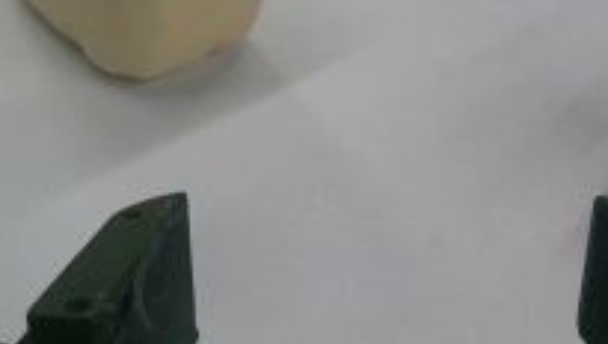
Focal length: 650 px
- Say the depth of pixel (286,336). Give it in metres. Use a full sentence.
- Pixel (286,336) appears at a camera distance of 0.208 m.
- Say the depth of pixel (511,191). Give it in metres. Use a full sentence.
- Pixel (511,191) appears at a camera distance of 0.296 m.
- Say the depth of pixel (321,117). Give it in metres. Use a full sentence.
- Pixel (321,117) appears at a camera distance of 0.282 m.
